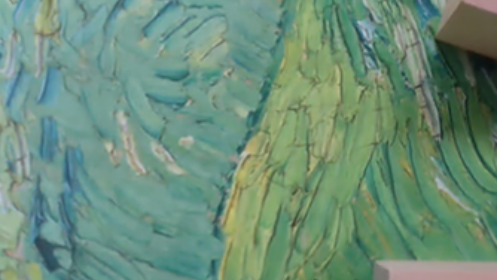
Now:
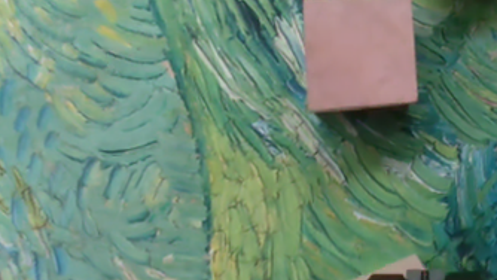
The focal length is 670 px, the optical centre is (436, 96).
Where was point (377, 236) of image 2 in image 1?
[453, 219]
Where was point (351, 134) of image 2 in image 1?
[468, 82]
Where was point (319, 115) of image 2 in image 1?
[438, 43]
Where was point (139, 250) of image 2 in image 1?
[154, 115]
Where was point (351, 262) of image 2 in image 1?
[410, 240]
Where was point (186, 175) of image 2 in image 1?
[254, 47]
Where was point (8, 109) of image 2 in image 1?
out of view
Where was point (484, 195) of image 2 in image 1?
out of view
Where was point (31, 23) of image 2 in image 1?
out of view
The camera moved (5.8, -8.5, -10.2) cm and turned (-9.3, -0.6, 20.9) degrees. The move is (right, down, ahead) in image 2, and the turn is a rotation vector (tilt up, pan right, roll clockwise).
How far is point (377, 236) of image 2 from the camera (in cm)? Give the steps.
Match in image 1: (453, 219)
Lens distortion: small
Corrected for the turn = (453, 219) rotated by (9.3, 0.6, -20.9) degrees = (482, 96)
Parallax in y = 96 - 236 = -140 px
Pixels from centre = 96 - 96 = 0 px
Depth = (focal length * move down - pixels from centre * move ahead) / parallax = (670 * (-8.5) - 0 * (-10.2)) / (-140) = (-5695 - 0) / (-140) = -5695 / (-140) = 40.7 cm
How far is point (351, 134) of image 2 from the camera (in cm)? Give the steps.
Match in image 1: (468, 82)
Lens distortion: small
Corrected for the turn = (468, 82) rotated by (9.3, 0.6, -20.9) degrees = (448, -38)
Parallax in y = -38 - 134 = -172 px
Pixels from centre = -38 - 96 = -134 px
Depth = (focal length * move down - pixels from centre * move ahead) / parallax = (670 * (-8.5) - (-134) * (-10.2)) / (-172) = (-5695 - 1366.8) / (-172) = -7061.8 / (-172) = 41.1 cm
